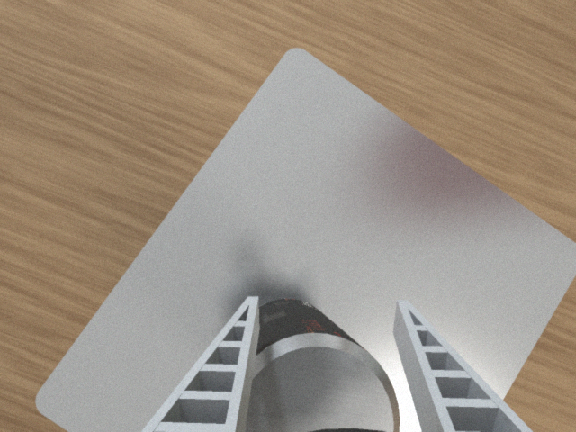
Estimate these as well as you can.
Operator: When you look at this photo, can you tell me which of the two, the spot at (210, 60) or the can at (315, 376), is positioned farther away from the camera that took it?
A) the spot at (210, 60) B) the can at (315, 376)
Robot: A) the spot at (210, 60)
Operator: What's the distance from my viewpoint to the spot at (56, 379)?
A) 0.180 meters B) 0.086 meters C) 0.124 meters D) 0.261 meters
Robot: D) 0.261 meters
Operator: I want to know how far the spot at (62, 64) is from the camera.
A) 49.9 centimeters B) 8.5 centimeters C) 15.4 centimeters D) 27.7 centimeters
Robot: D) 27.7 centimeters
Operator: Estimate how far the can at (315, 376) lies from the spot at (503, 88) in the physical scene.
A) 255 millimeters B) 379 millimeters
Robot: A) 255 millimeters
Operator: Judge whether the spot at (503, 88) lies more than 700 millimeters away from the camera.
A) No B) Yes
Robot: A) No
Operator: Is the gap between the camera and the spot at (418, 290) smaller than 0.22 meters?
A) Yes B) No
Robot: B) No
